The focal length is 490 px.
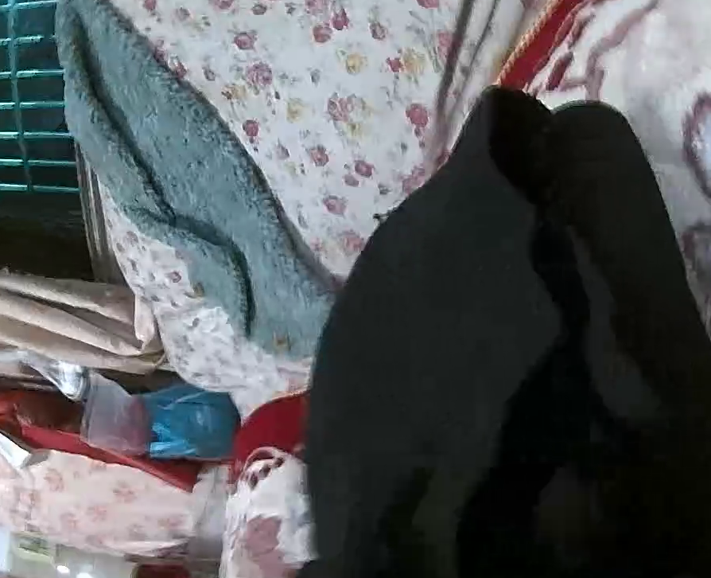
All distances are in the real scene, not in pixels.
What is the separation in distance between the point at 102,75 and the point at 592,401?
0.703 metres

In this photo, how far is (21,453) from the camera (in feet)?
3.958

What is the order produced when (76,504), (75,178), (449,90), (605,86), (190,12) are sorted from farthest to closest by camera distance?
1. (76,504)
2. (75,178)
3. (190,12)
4. (449,90)
5. (605,86)

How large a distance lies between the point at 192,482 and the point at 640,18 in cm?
135.4

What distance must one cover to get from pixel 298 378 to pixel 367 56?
22.09 inches

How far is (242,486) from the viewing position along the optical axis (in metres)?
0.798

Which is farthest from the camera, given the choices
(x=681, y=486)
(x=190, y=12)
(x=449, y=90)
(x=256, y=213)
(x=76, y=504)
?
(x=76, y=504)

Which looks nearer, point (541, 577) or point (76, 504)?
point (541, 577)

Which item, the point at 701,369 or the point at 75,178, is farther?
the point at 75,178

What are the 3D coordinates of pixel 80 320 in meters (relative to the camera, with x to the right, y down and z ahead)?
(-0.718, 0.042, 1.137)

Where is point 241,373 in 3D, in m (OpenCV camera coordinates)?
(-0.230, 0.160, 0.954)

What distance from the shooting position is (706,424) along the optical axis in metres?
0.069

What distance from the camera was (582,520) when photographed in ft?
0.245

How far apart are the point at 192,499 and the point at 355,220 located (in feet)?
4.709

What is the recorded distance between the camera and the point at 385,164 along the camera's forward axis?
48.4 cm

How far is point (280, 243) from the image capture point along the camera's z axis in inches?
23.75

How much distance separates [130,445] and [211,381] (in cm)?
31.6

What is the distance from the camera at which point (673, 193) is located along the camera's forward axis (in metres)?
0.117

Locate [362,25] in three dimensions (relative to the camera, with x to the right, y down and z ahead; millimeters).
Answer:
(-4, -246, 410)

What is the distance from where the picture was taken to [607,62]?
0.175 m

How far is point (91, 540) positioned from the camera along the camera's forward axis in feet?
5.029

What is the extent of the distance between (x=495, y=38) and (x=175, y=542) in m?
1.857

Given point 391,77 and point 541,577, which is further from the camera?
point 391,77
